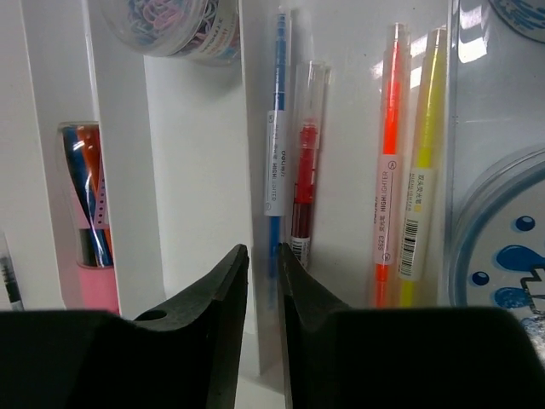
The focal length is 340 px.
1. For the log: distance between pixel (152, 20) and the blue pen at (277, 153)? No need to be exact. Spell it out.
eight centimetres
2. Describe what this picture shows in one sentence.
A dark gripper is held over white trays containing blue, red, orange and yellow pens or markers, with a clear container of colorful paper clips nearby.
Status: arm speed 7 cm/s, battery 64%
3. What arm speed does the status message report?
The reported arm speed is 7 cm/s.
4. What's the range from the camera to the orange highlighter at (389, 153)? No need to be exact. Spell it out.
fourteen centimetres
